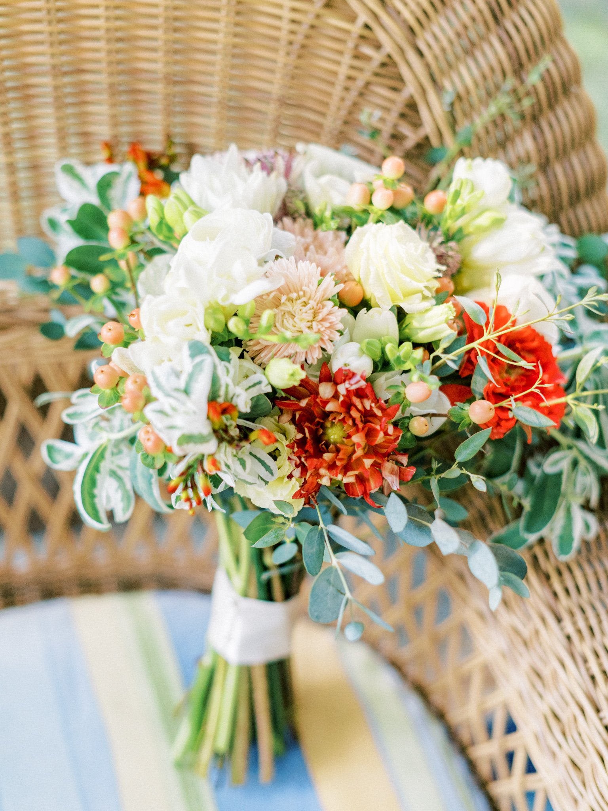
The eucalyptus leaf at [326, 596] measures 0.020 m across.
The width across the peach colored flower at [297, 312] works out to 0.057 m.
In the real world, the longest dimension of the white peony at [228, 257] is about 0.076 m.
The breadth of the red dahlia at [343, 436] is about 0.079 m.
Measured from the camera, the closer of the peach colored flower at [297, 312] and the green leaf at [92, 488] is the peach colored flower.
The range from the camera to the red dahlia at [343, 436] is 0.534 m.
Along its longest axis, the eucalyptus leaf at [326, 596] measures 0.035 m.
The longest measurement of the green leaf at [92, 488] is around 0.053 m.
